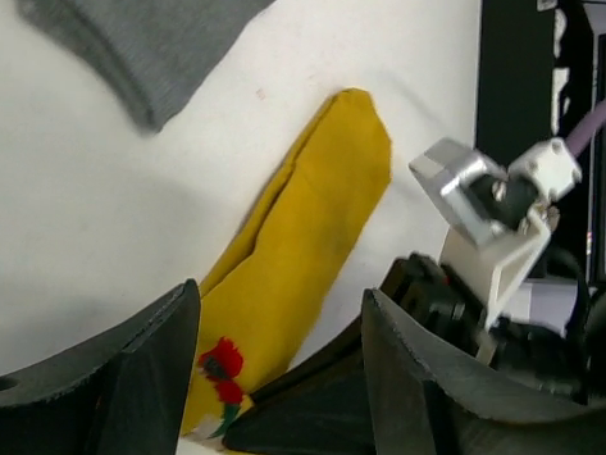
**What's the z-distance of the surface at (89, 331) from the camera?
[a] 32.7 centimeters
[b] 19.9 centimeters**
b

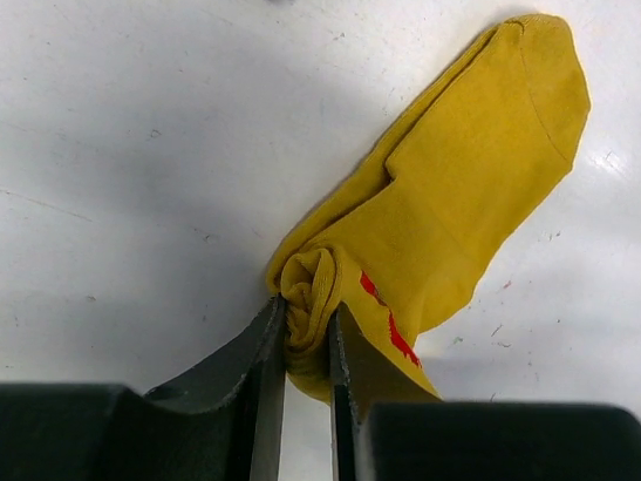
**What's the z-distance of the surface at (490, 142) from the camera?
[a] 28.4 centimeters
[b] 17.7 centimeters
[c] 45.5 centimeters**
b

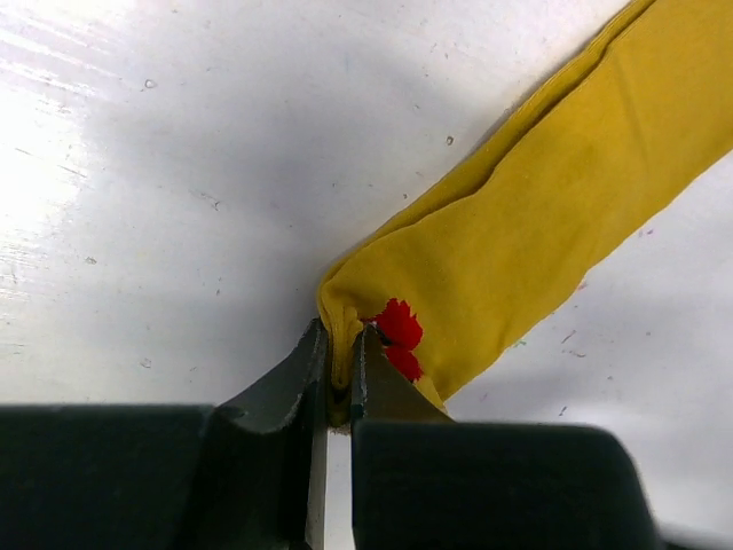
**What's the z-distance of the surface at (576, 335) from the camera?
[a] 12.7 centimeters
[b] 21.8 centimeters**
b

